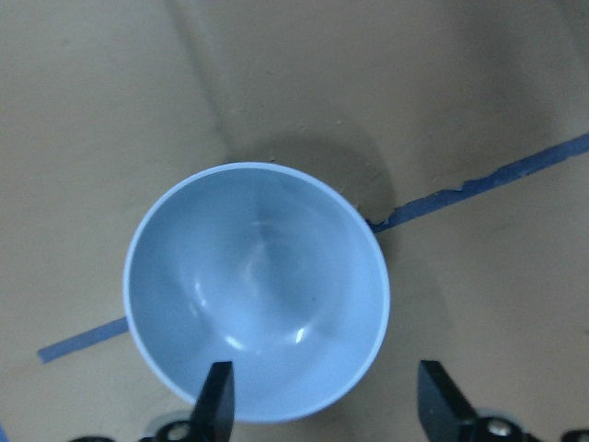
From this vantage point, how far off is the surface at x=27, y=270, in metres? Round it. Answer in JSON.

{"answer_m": 0.30}

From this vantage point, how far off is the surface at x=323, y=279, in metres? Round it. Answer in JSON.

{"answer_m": 0.28}

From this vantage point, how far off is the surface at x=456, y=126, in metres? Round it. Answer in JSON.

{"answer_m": 0.27}

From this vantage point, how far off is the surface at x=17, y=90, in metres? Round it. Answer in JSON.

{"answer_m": 0.29}

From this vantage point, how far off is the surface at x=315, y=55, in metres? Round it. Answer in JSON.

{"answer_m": 0.27}

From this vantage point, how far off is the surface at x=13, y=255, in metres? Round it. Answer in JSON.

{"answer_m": 0.30}

